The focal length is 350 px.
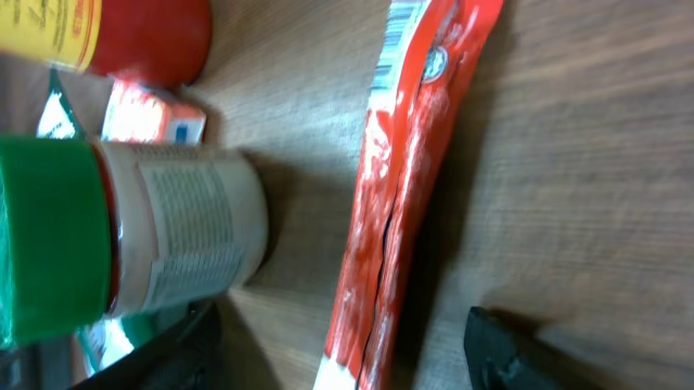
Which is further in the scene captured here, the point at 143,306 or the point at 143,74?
the point at 143,74

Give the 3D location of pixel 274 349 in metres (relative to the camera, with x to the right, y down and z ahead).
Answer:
(-0.031, 0.069, 0.156)

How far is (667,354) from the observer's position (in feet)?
0.237

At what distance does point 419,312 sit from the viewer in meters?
0.109

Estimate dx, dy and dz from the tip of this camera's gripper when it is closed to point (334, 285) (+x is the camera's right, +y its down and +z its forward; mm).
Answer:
(-3, -1, 37)

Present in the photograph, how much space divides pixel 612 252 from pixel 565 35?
51 millimetres

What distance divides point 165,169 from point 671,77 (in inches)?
5.45

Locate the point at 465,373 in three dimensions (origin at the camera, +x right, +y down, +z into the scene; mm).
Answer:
(35, 51, 100)

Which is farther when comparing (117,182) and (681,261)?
(117,182)

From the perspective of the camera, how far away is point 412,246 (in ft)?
0.325

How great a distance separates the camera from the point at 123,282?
0.355 feet

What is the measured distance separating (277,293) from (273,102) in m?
0.082

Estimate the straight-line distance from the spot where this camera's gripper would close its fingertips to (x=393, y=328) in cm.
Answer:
1.6

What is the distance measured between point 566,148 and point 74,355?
0.505m

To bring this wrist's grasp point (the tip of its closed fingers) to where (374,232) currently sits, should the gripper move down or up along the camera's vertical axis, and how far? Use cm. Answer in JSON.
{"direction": "up", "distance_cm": 2.4}

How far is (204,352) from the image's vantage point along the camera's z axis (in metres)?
0.083

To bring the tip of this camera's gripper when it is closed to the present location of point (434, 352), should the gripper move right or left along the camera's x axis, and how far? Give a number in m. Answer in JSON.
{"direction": "right", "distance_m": 0.028}

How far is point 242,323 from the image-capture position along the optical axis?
0.172 m

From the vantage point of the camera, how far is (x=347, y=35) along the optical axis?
123mm

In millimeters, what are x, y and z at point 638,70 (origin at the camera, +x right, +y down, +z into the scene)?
(62, -26, 73)

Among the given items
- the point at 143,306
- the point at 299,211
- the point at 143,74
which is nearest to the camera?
the point at 143,306

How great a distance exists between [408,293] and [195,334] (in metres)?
0.063

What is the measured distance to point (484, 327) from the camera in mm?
83

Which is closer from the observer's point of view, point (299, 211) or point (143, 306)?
point (143, 306)

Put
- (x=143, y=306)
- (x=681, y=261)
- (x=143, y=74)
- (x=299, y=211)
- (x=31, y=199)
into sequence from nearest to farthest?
(x=681, y=261)
(x=31, y=199)
(x=143, y=306)
(x=299, y=211)
(x=143, y=74)

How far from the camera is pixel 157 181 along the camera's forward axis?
11.7cm

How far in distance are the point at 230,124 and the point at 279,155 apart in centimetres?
4.0
